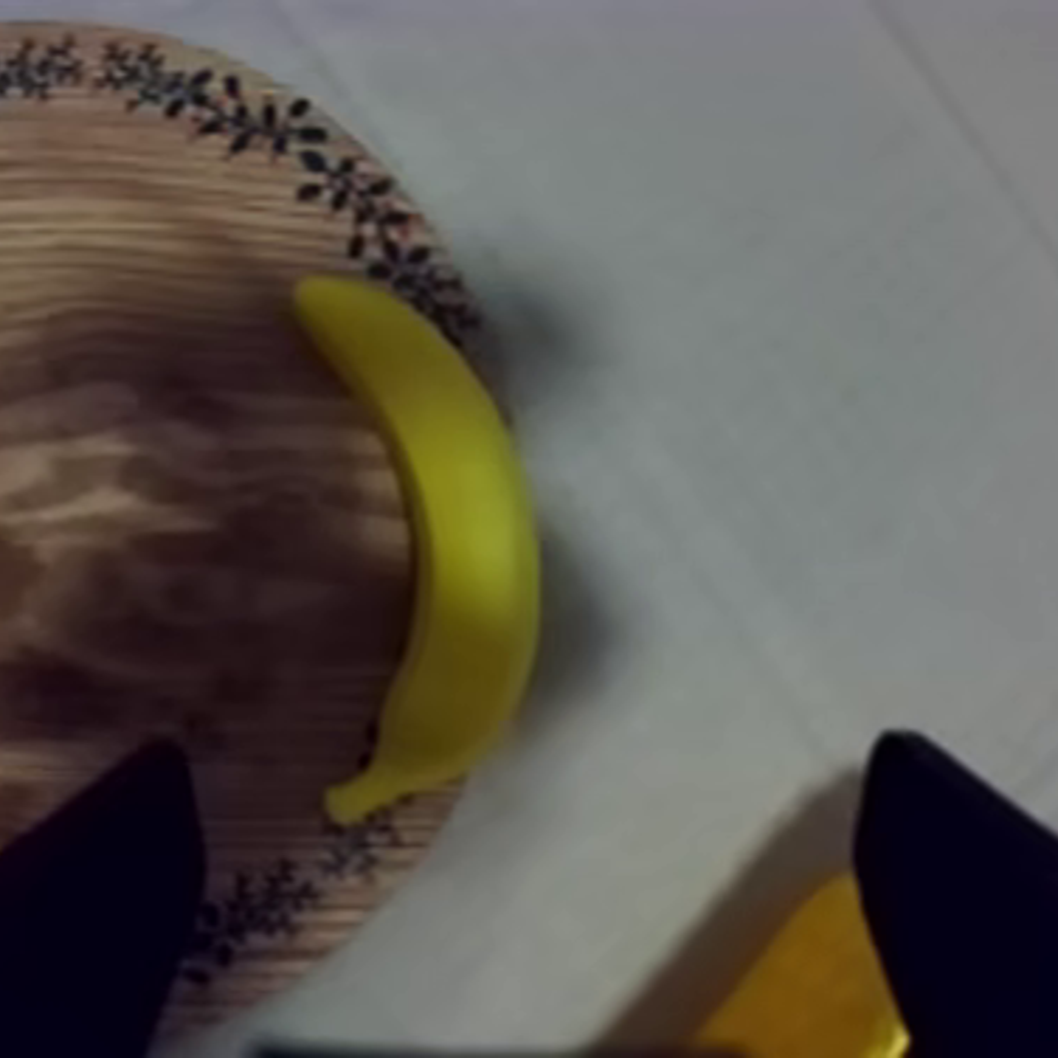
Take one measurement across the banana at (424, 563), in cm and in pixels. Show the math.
True span ≈ 12.9 cm
Opposite edges: (408, 307), (438, 787)
Span in the image = sqrt((438 - 408)^2 + (787 - 307)^2) = 481 px
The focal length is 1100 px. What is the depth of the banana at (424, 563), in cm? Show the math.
Distance = focal length * true span / span in the image = 1100 * 12.9 / 481 = 29.5 cm
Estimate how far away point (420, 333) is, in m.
0.285
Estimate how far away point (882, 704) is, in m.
0.362
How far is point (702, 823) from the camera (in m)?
0.338
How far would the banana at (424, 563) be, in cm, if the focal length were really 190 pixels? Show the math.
Distance = focal length * true span / span in the image = 190 * 12.9 / 481 = 5.1 cm
